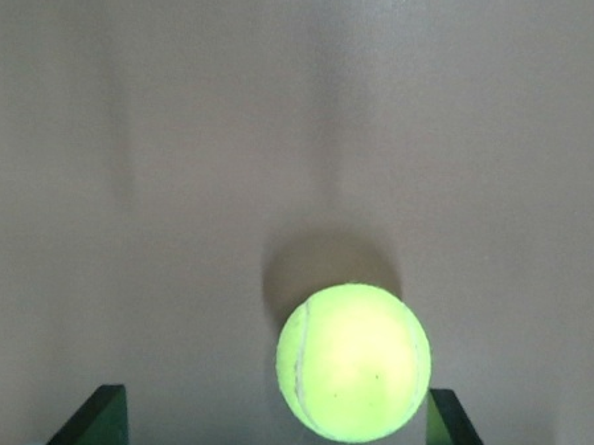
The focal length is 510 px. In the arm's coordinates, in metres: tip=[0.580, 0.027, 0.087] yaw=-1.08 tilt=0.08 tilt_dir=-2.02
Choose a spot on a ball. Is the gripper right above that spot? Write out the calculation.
Ball: at (353, 362)
Going straight down, the gripper lands at: (282, 347)
Offset right in the picture ≈ 0.026 m
Offset up in the picture ≈ 0.001 m
Picture right, in the arm's axes = (cos(yaw), sin(yaw)) = (cos(-1.08), sin(-1.08)) = (0.471, -0.882)
Picture up, in the arm's axes = (-sin(yaw), cos(yaw)) = (0.882, 0.471)
Move = offset right × picture right + offset up × picture up = 0.026 × (0.471, -0.882) + 0.001 × (0.882, 0.471) = (0.013, -0.022) m
Target = tip + move = (0.580, 0.027) + (0.013, -0.022) = (0.593, 0.005) m
Distance to move = √(0.013² + (-0.022)²) = 0.026 m
Lined up (within 0.02 m)? 0.026 ≥ 0.02, so no
